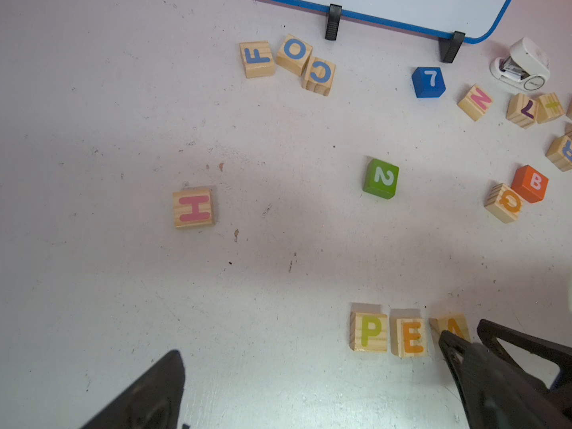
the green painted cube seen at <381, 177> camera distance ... 26.8 cm
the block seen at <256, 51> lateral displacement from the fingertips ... left 5.6 cm
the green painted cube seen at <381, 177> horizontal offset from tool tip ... right 7.0 cm
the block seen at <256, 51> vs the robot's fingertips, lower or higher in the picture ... higher
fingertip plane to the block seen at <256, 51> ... 25.3 cm
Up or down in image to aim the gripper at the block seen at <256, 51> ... up
